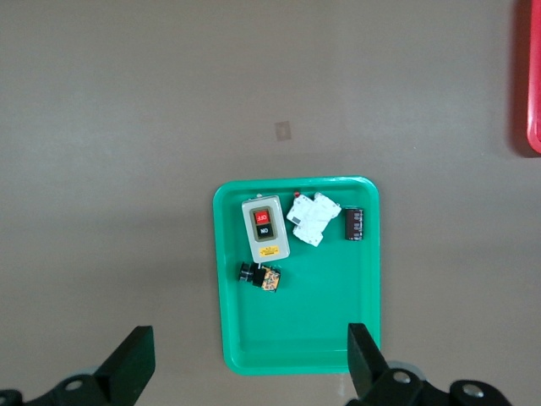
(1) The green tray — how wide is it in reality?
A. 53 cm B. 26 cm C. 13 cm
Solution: B.
